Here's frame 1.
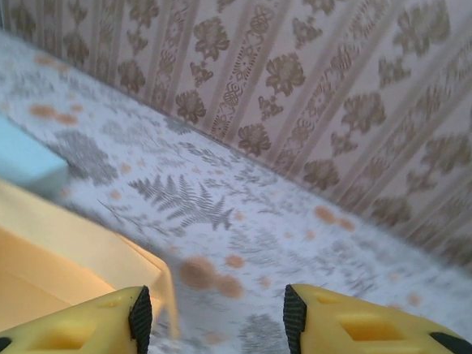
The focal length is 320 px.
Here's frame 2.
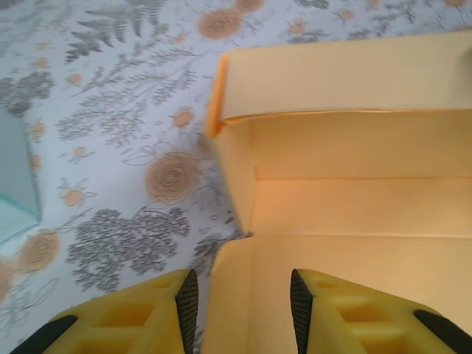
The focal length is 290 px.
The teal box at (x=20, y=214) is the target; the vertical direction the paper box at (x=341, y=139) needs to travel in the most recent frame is down.
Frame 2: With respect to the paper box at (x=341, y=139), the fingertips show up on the left side of the frame.
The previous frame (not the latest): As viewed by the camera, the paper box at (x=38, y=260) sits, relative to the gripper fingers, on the left.
